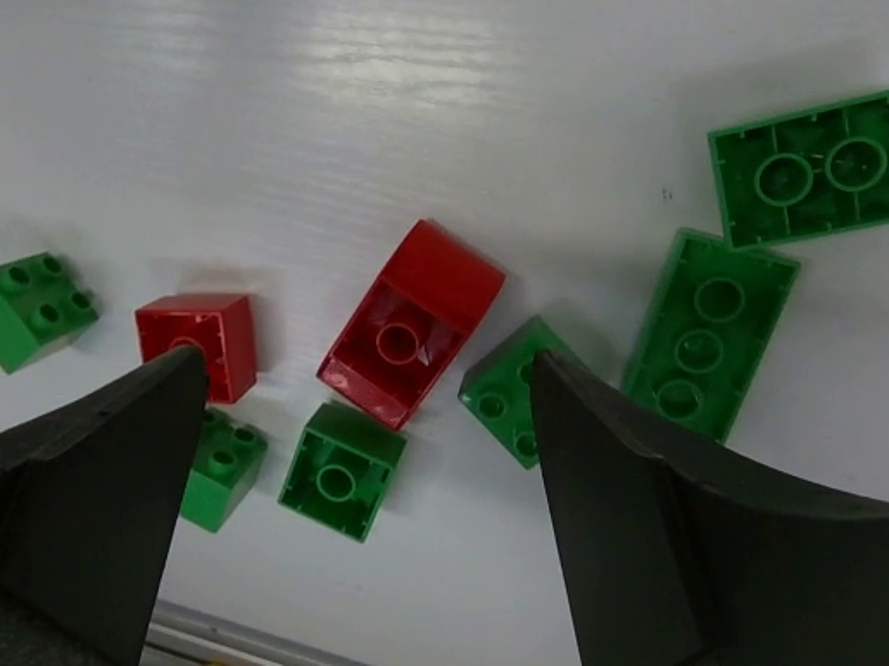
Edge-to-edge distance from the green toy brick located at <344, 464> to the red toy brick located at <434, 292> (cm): 1.0 centimeters
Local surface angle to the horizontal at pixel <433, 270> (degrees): 44 deg
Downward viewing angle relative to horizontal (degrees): 69 deg
